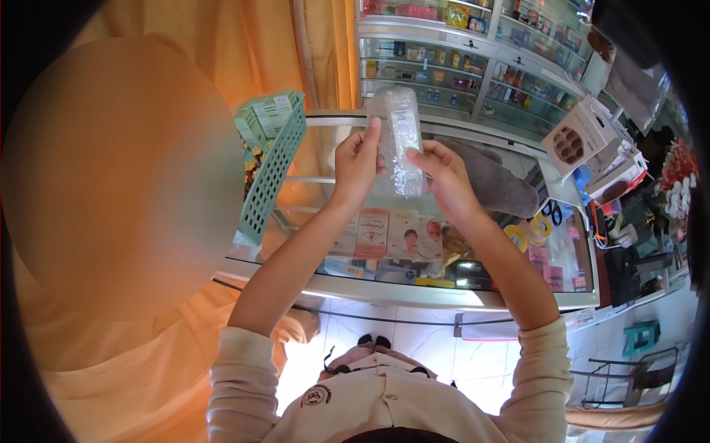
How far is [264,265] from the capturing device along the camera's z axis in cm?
26.2

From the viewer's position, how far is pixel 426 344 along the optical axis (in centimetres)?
117.4

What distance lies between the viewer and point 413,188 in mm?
286

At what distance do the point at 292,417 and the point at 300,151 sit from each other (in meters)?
0.991

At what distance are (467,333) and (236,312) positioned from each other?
1.151 metres

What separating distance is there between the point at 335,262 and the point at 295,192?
0.690m

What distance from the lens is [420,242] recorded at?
524mm

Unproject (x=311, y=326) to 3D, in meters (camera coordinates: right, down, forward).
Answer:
(-0.264, 0.476, 1.162)

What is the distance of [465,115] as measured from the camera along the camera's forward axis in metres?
1.556

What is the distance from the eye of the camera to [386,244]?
0.521m

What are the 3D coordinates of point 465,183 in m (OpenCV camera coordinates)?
(0.128, -0.068, 0.249)

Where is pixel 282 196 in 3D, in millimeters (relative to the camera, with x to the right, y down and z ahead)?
(-345, -194, 955)

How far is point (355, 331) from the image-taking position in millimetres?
1218

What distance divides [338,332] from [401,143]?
3.866ft

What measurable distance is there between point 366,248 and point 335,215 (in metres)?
0.264

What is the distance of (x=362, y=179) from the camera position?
26.4 centimetres

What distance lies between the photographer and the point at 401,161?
27.4 centimetres
